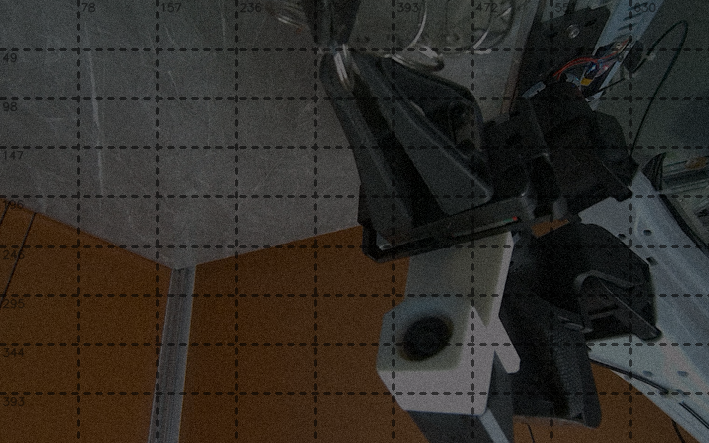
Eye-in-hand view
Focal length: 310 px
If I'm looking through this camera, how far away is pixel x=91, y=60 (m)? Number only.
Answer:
0.277
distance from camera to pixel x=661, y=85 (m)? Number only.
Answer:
0.432
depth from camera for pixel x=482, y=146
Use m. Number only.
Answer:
0.149
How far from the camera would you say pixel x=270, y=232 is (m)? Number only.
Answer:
0.638
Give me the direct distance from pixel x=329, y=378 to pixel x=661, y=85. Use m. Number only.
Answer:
0.668
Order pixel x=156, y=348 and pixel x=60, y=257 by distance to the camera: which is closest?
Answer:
pixel x=60, y=257
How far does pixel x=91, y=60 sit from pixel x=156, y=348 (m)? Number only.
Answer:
0.608
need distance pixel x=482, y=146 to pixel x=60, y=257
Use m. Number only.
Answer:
0.696
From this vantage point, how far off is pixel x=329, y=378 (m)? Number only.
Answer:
0.628
